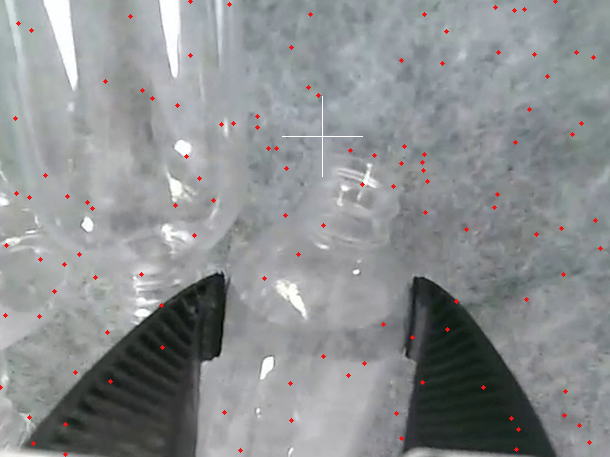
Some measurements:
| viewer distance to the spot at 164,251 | 14.0 cm |
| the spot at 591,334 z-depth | 14.7 cm |
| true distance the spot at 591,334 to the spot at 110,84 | 13.8 cm |
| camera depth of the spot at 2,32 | 11.6 cm |
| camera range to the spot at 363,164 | 12.7 cm |
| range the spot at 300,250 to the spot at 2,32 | 8.2 cm |
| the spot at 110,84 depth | 12.1 cm |
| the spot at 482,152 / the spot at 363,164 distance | 2.8 cm |
